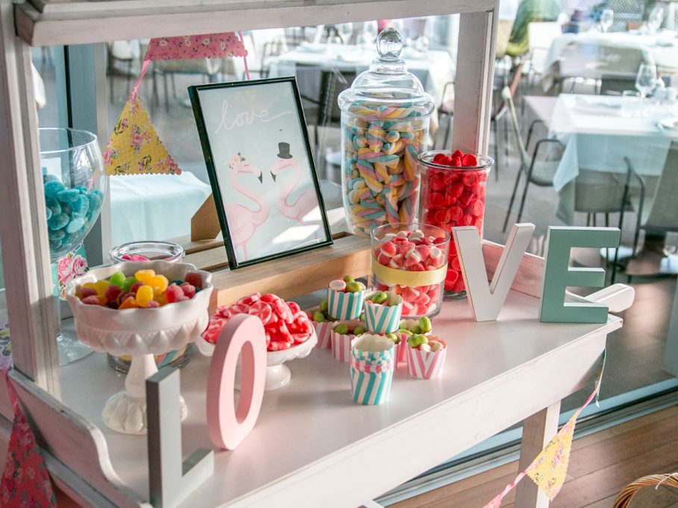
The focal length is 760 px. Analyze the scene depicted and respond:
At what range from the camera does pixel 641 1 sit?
2510mm

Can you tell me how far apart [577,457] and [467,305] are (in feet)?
3.55

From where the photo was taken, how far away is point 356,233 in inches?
49.9

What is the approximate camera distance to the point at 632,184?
2.69m

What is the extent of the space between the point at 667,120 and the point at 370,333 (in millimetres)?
1948

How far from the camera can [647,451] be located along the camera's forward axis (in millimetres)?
2153

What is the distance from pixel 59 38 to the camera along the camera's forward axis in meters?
0.70

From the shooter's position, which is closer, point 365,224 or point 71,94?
point 365,224

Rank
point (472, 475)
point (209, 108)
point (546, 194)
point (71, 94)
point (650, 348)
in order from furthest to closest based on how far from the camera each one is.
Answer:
point (546, 194) > point (650, 348) > point (472, 475) > point (71, 94) > point (209, 108)

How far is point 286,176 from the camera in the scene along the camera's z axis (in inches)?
45.1

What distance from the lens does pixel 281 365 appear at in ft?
3.23

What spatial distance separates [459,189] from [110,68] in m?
1.07

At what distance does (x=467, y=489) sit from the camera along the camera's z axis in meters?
1.96

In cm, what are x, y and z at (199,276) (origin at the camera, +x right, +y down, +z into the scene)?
(-15, 2, 84)

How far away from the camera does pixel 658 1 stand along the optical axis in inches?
97.9

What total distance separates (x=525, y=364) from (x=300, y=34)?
2.11 metres

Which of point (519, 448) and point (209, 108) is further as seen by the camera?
point (519, 448)

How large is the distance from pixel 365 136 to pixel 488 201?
7.15ft

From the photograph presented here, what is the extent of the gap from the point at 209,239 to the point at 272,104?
231 mm

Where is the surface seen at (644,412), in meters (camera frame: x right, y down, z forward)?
(0.95, 0.49, 2.38)

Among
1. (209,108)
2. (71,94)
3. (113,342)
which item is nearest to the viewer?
(113,342)

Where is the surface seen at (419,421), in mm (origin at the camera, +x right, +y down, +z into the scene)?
(97, 203, 922)
